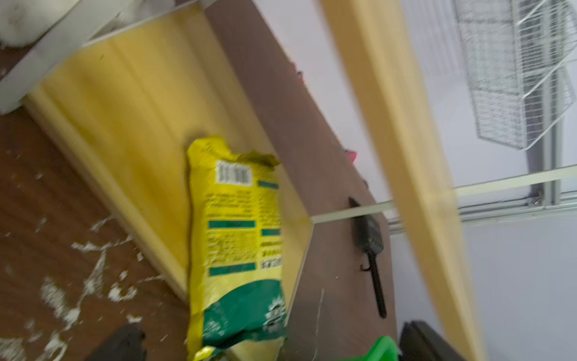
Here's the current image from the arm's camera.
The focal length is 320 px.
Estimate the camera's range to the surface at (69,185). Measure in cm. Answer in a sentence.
From where the picture was taken, the surface at (69,185) is about 20.7 centimetres away.
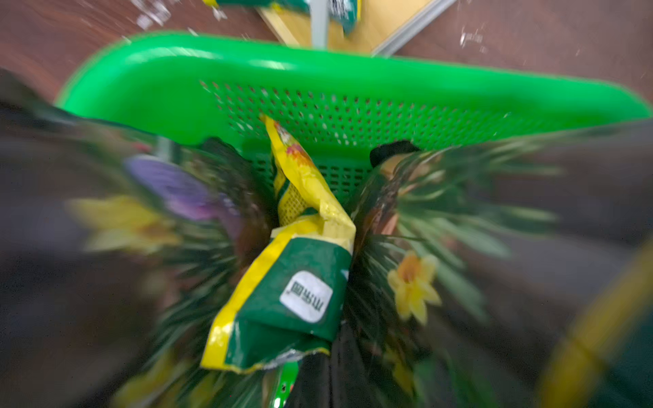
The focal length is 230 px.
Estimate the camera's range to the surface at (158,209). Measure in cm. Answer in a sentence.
From where the picture was taken, the surface at (158,209) is about 7.3 centimetres away.
